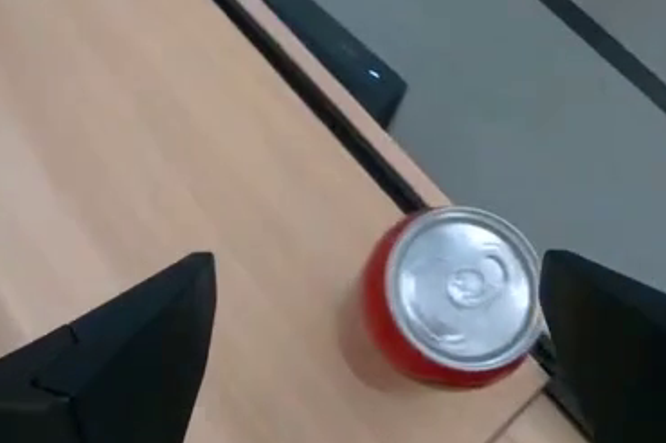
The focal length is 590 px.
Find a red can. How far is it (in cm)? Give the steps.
Position in the image: (452, 314)
Edges: (443, 207), (458, 387)
Apparent size = √((458 - 443)² + (387 - 207)²) = 181 px
Real size ≈ 6.0 cm
Distance = focal length · real size / apparent size = 590 · 6.0 / 181 = 19.6 cm
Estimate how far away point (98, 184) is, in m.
0.326
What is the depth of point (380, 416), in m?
0.290
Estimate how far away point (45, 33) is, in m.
0.360
